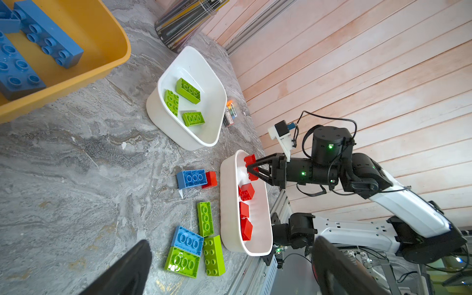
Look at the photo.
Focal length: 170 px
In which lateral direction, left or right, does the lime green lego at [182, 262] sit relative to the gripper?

Left

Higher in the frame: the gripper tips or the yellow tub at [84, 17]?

The yellow tub at [84, 17]

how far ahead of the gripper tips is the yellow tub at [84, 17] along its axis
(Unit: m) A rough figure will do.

About 0.26 metres

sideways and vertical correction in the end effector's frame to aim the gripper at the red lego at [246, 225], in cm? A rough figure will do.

4 centimetres to the right, then 26 centimetres down

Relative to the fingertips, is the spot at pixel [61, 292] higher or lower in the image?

Lower

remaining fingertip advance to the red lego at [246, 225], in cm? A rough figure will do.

About 24 centimetres

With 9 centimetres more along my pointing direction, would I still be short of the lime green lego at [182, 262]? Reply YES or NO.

YES

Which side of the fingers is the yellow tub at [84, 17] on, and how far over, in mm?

223 millimetres to the left

